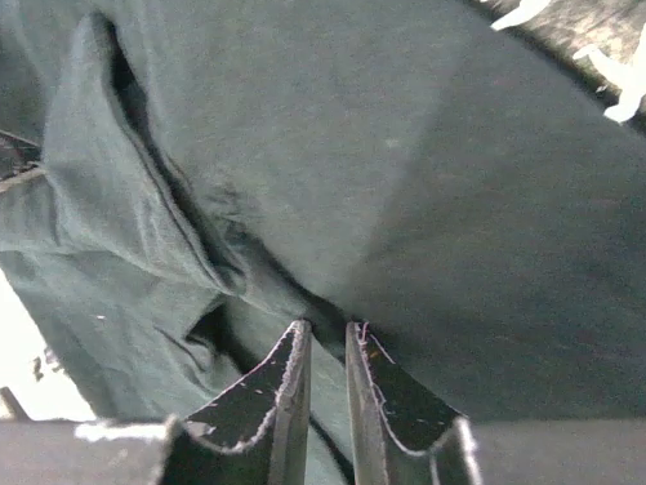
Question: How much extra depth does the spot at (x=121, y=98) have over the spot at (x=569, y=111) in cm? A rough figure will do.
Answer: about 8 cm

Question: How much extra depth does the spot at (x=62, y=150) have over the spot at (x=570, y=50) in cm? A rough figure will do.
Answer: about 10 cm

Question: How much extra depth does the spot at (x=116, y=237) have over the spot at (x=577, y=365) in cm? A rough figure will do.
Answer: about 7 cm

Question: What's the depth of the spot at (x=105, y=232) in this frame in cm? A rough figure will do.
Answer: about 18 cm

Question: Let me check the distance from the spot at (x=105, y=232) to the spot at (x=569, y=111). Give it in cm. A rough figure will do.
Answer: about 15 cm

